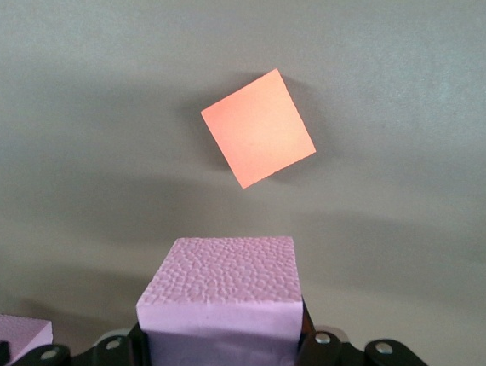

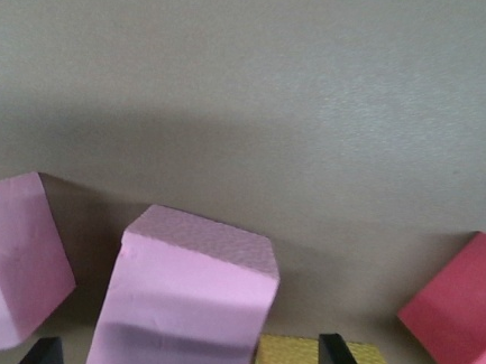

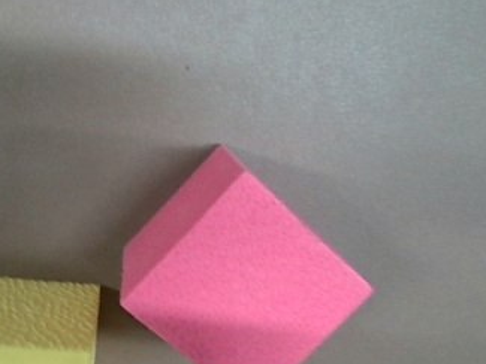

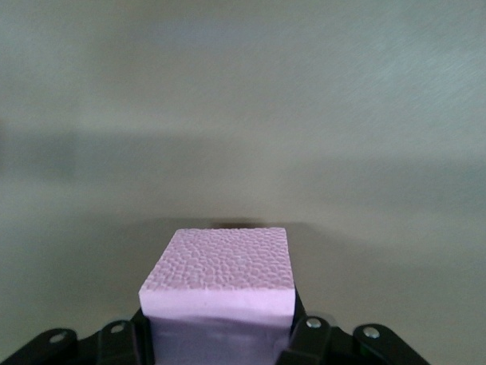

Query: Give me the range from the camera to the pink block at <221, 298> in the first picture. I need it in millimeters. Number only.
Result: 123
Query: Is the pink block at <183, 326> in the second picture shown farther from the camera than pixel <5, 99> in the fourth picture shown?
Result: No
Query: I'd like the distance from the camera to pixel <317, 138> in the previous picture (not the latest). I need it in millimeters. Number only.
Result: 238
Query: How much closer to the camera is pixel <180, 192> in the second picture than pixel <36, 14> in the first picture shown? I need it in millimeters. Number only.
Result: 60
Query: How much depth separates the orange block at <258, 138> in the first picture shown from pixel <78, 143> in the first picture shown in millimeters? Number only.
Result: 73
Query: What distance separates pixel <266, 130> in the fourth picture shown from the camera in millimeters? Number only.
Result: 188
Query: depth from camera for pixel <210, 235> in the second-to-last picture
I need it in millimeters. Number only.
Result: 178
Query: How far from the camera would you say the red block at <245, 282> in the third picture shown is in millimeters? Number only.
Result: 183
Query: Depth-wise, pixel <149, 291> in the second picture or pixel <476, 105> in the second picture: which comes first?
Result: pixel <149, 291> in the second picture
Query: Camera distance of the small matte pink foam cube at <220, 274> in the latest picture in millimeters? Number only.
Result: 129
